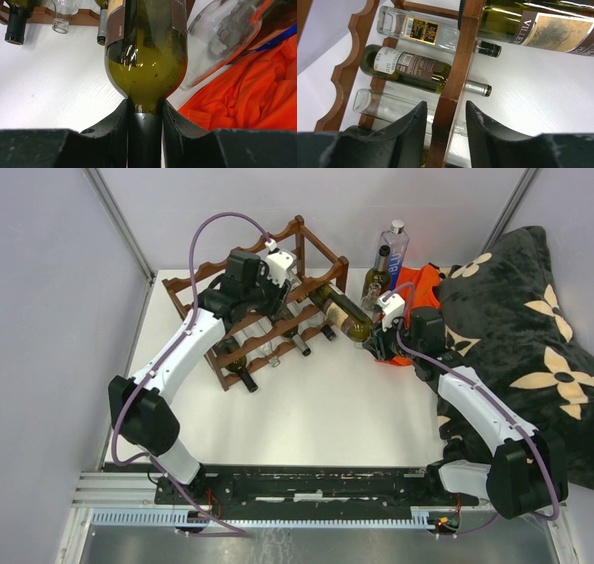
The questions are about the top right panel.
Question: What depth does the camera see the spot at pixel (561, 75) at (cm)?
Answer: Close to 35.8 centimetres.

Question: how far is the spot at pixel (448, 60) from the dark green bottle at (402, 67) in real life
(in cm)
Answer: ~12.1 centimetres

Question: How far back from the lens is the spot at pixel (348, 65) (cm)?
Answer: 26.1 centimetres or so.

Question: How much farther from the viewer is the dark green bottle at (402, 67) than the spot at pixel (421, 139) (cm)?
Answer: About 20.8 centimetres.

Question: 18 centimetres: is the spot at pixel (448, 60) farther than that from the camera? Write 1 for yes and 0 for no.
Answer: 1

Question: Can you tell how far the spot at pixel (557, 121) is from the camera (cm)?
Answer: 35.0 centimetres, roughly.

